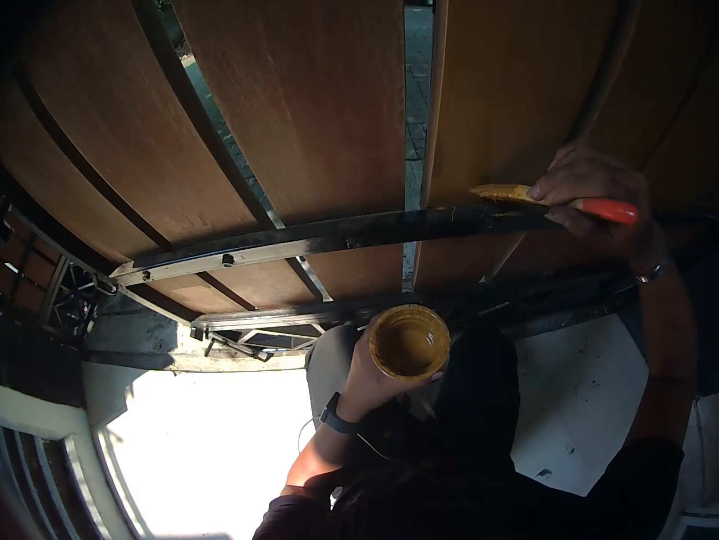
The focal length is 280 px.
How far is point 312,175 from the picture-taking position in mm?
242

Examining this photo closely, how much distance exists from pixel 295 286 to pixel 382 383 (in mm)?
228

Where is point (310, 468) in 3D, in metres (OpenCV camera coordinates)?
(-0.079, 0.297, 0.334)

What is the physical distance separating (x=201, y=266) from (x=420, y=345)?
30.9cm

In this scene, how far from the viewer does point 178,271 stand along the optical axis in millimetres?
330

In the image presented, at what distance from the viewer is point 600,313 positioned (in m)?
0.807

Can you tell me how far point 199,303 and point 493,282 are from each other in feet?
1.976

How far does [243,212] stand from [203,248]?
8.7 cm

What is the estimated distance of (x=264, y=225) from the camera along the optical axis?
0.318 meters

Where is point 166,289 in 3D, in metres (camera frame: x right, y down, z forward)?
(-0.362, 0.034, 0.424)

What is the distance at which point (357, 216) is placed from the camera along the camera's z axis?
0.997ft

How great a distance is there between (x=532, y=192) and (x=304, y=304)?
0.472 m

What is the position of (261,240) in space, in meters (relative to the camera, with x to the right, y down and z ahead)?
(-0.115, -0.034, 0.309)

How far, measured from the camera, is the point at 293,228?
306 millimetres

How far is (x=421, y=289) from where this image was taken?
1.702 ft

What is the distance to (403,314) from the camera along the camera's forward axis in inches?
12.78

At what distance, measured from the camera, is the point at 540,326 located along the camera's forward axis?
0.831m
